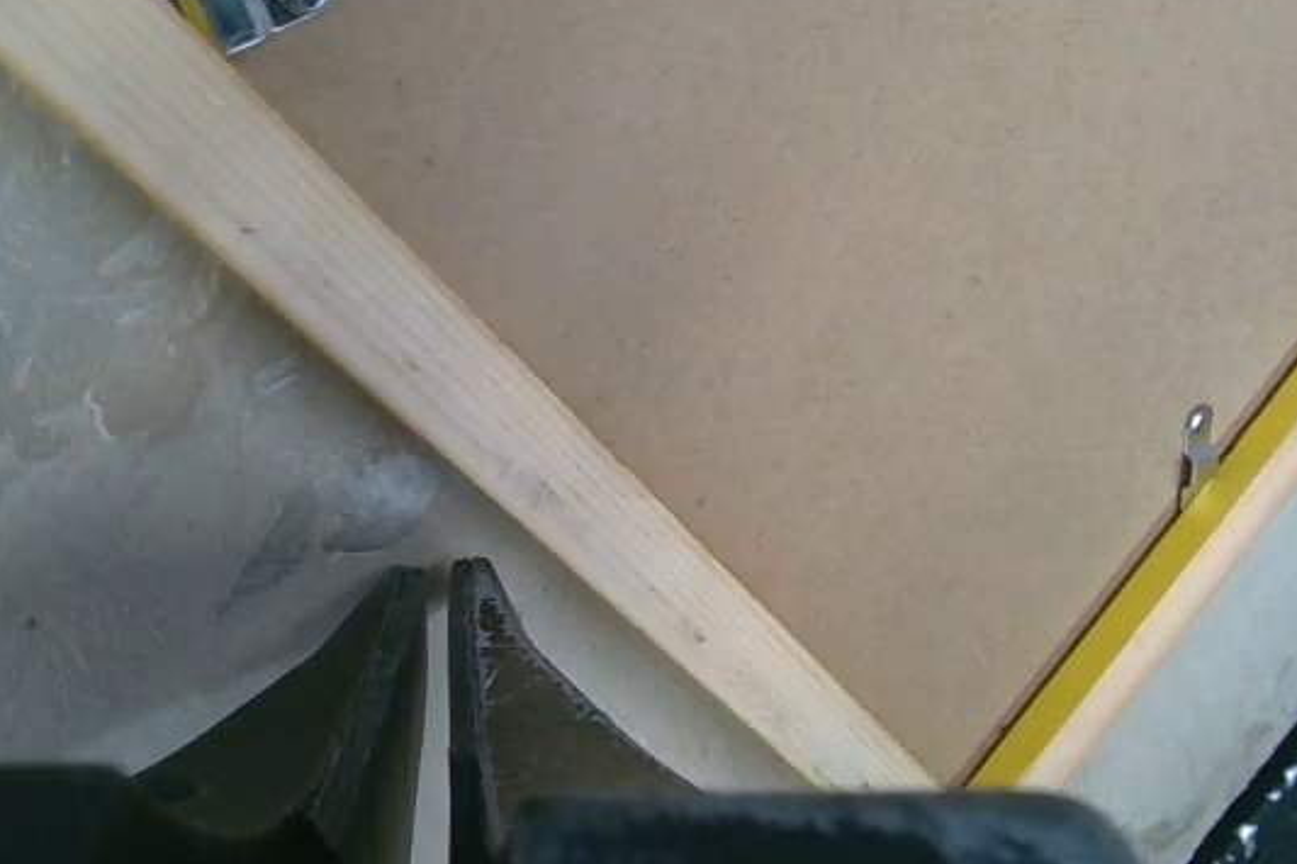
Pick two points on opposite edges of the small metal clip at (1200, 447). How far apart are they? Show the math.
True size ≈ 1.7 cm
Opposite edges: (1198, 489), (1204, 404)
Apparent size = √((1204 − 1198)² + (489 − 404)²) = 85 px
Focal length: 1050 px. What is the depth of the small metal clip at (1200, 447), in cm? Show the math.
Depth = focal length × true size ÷ apparent size = 1050 × 1.7 ÷ 85 = 21.0 cm
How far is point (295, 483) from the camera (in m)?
0.14
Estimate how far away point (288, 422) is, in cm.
13.6
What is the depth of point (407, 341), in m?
0.12
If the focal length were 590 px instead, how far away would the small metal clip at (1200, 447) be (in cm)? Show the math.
Depth = focal length × true size ÷ apparent size = 590 × 1.7 ÷ 85 = 11.8 cm
